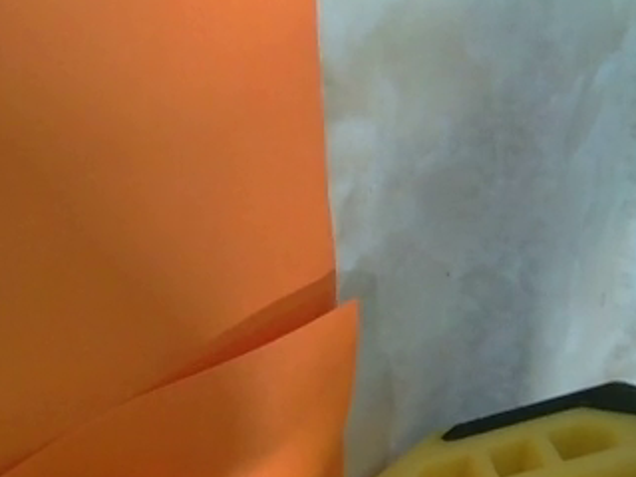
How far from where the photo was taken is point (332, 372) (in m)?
0.12

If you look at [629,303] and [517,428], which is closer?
[517,428]

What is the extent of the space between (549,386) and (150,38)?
0.533 ft

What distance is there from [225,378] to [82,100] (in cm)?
4.2

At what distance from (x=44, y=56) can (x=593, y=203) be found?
177 mm

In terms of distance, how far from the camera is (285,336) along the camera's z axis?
11.3 cm

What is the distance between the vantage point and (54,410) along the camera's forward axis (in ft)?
0.27

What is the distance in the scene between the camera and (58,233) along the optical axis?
0.08m

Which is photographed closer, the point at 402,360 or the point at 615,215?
the point at 402,360

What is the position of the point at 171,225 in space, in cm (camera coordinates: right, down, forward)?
(-1.8, -0.2, 9.3)

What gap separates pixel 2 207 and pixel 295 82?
4.7 cm

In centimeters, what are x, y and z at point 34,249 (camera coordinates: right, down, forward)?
(-2.9, 0.1, 7.8)

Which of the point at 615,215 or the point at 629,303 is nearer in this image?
the point at 615,215

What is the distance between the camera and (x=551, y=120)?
187 mm

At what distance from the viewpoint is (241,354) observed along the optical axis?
0.11m

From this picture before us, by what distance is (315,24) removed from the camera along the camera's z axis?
4.35 inches

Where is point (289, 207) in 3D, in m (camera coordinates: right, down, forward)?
(-0.004, -0.004, 0.111)

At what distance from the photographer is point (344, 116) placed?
0.12 meters

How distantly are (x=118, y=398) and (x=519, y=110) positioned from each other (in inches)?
4.51

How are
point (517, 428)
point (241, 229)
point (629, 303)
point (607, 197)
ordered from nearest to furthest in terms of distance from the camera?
1. point (241, 229)
2. point (517, 428)
3. point (607, 197)
4. point (629, 303)

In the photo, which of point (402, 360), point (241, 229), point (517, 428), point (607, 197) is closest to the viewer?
point (241, 229)

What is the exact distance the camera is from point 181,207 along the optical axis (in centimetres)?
9.4

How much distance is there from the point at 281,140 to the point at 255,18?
0.055 feet
